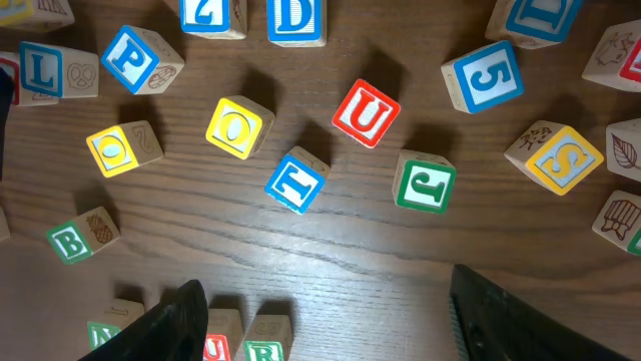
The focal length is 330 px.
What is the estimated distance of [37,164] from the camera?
263mm

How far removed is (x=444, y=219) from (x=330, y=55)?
0.14 m

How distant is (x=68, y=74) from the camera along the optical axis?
0.21 m

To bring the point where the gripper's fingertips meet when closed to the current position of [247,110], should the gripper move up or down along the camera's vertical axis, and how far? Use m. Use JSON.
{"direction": "up", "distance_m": 0.076}

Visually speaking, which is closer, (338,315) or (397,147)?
(397,147)

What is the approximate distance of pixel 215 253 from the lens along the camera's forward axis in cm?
26.3

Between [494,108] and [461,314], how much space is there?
159 millimetres

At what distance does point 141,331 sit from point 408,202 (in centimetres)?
16.1

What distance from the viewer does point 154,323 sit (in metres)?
0.07

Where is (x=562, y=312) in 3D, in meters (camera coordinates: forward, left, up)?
(0.235, -0.179, -0.098)

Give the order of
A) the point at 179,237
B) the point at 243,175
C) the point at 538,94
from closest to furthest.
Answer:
the point at 538,94 < the point at 243,175 < the point at 179,237

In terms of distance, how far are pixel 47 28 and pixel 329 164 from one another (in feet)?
0.71

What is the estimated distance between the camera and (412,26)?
19.8cm

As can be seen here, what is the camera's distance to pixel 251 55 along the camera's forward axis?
216 millimetres

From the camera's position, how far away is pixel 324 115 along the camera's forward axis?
0.723 ft

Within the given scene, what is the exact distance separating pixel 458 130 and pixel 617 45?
8.8cm

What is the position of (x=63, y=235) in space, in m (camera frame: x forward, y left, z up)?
(0.242, 0.191, -0.042)

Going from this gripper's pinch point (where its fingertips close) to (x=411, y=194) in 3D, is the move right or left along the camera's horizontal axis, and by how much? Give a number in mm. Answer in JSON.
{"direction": "right", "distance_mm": 57}

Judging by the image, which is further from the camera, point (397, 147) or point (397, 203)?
point (397, 147)

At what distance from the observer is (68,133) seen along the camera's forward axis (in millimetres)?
251

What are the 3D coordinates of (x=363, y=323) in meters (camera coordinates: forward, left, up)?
(0.262, -0.037, -0.117)

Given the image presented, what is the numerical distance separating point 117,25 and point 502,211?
29.4 centimetres

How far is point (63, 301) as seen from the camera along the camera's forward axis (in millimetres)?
301

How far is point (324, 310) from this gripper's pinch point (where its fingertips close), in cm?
18.4

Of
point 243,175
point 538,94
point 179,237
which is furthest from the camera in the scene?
point 179,237

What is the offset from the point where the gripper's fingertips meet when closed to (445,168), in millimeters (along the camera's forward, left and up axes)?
(94, -75, 41)

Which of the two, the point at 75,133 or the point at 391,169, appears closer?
the point at 391,169
